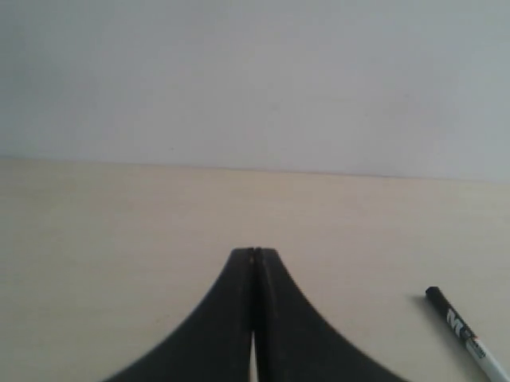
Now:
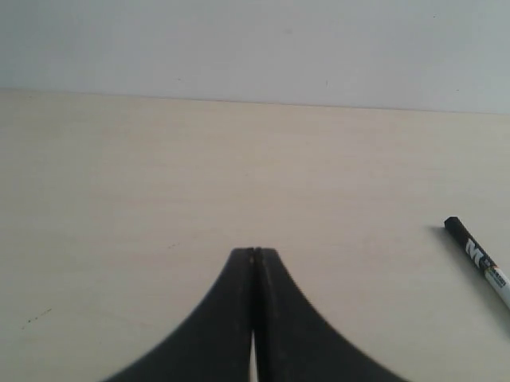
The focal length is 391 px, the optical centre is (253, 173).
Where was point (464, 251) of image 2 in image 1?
[445, 322]
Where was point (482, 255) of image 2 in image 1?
[462, 325]
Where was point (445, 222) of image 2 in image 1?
[426, 291]
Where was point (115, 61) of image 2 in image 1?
[110, 133]
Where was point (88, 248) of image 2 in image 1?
[78, 325]
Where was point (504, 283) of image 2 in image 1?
[483, 354]
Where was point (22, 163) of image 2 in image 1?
[16, 235]
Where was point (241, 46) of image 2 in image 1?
[230, 119]
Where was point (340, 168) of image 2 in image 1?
[325, 236]
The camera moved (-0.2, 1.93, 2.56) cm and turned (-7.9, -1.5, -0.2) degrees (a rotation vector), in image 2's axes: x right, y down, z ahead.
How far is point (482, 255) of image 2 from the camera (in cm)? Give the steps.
Same point in image 1: (462, 325)
Lens distortion: small
Without the rotation = (462, 325) rotated by (7.9, 1.5, 0.2) degrees = (466, 268)
Disparity in x = 466 - 482 = -16 px
Pixels from centre = 466 - 253 = 213 px
Depth = (focal length * move right - pixels from centre * move ahead) / disparity = (391 * (-0.2) - 213 * 2.56) / (-16) = (-78.2 - 545.28) / (-16) = -623.48 / (-16) = 39.0 cm
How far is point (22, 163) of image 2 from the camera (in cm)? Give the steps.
Same point in image 1: (16, 235)
Lens distortion: small
Without the rotation = (16, 235) rotated by (7.9, 1.5, 0.2) degrees = (32, 179)
Disparity in y = 179 - 163 = 16 px
Pixels from centre = 179 - 173 = 6 px
Depth = (focal length * move down - pixels from centre * move ahead) / disparity = (391 * 1.93 - 6 * 2.56) / 16 = (754.63 - 15.36) / 16 = 739.27 / 16 = 46.2 cm
